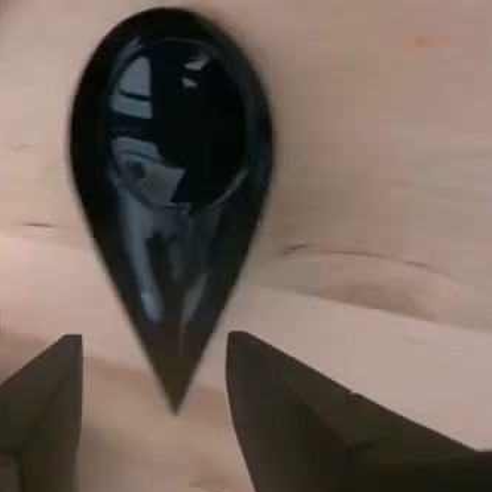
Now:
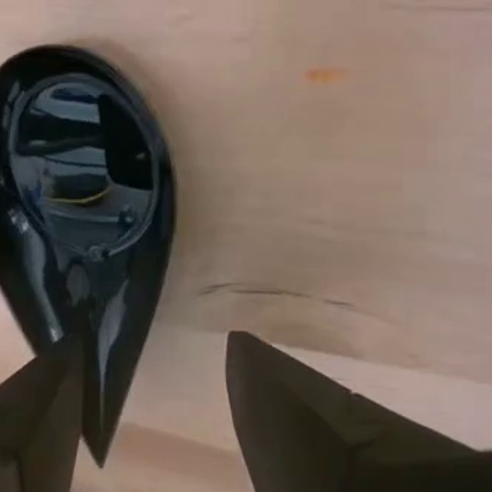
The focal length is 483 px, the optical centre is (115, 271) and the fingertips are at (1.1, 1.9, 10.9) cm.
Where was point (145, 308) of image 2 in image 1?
[230, 269]
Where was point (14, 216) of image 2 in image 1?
[110, 175]
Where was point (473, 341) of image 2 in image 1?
out of view
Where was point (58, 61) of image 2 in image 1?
[170, 23]
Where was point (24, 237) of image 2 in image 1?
[117, 196]
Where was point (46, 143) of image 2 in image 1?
[150, 102]
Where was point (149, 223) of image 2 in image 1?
[240, 185]
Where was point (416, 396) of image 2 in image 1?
[485, 359]
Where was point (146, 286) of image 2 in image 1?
[232, 247]
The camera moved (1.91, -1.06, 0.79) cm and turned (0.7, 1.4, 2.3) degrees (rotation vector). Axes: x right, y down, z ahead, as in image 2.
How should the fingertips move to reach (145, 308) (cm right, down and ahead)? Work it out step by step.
Same point in image 1: (230, 269)
Lens distortion: small
With the camera's turn undone = (230, 269) rotated by (-0.7, -1.4, -2.3) degrees = (218, 271)
Shift in x = 218 - 145 = 73 px
Pixels from centre = 218 - 115 = 103 px
Depth = (focal length × move right - pixels from centre × move ahead) / shift = (483 × 1.91 - 103 × 0.79) / 73 = (922.53 - 81.37) / 73 = 841.16 / 73 = 11.5 cm
Right of the camera = (x - centre x) × depth / focal length = (145 - 115) × 11.5 / 483 = 0.7 cm
Down from the camera = (y - centre y) × depth / focal length = (308 - 271) × 11.5 / 483 = 0.9 cm
Offset = (right, down, depth) - fingertips = (0.7, 0.9, 11.5) - (1.1, 1.9, 10.9) = (-0.4, -1.0, 0.6) cm
Is that point where the fingertips would close? maybe
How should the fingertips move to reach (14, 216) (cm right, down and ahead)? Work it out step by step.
Same point in image 1: (110, 175)
Lens distortion: small
With the camera's turn undone = (110, 175) rotated by (-0.7, -1.4, -2.3) degrees = (94, 182)
Shift in x = 94 - 14 = 80 px
Pixels from centre = 94 - 115 = -21 px
Depth = (focal length × move right - pixels from centre × move ahead) / shift = (483 × 1.91 - (-21) × 0.79) / 80 = (922.53 - (-16.59)) / 80 = 939.12 / 80 = 11.7 cm
Right of the camera = (x - centre x) × depth / focal length = (14 - 115) × 11.7 / 483 = -2.4 cm
Down from the camera = (y - centre y) × depth / focal length = (216 - 271) × 11.7 / 483 = -1.3 cm
Offset = (right, down, depth) - fingertips = (-2.4, -1.3, 11.7) - (1.1, 1.9, 10.9) = (-3.5, -3.2, 0.8) cm
Is that point where the fingertips would close? no
